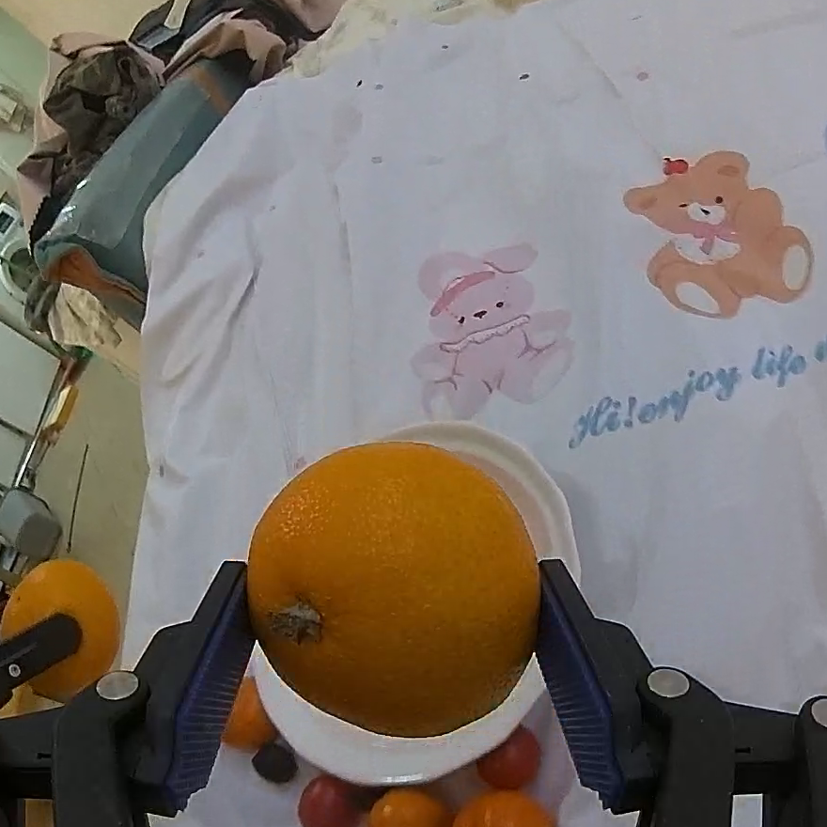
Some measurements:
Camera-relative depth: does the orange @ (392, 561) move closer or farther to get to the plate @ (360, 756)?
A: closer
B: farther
B
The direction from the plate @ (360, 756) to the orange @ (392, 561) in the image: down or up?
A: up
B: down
A
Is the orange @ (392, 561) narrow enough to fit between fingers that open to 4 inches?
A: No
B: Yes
B
